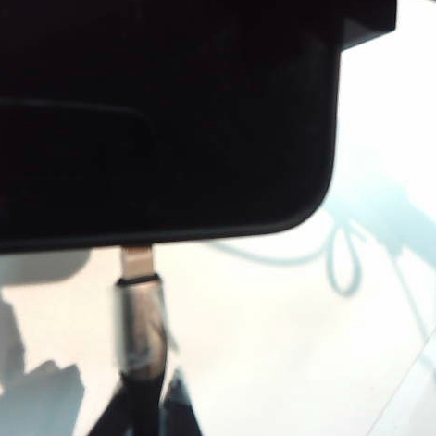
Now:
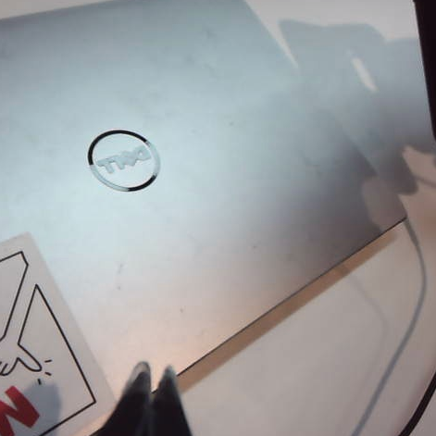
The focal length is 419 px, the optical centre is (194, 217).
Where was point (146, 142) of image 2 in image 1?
out of view
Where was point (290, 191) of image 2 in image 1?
out of view
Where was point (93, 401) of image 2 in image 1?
out of view
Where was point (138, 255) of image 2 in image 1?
out of view
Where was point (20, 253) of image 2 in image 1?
out of view
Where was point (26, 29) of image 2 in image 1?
out of view
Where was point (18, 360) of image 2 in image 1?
out of view
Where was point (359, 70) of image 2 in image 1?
out of view
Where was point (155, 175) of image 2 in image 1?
out of view
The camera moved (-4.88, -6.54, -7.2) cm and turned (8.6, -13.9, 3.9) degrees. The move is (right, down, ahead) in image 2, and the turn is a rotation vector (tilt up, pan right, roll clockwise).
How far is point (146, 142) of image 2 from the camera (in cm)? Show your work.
In image 1: out of view, so can't triangulate
Depth ≈ 24.8 cm
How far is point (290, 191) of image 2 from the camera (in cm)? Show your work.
In image 1: out of view, so can't triangulate
Depth ≈ 26.8 cm
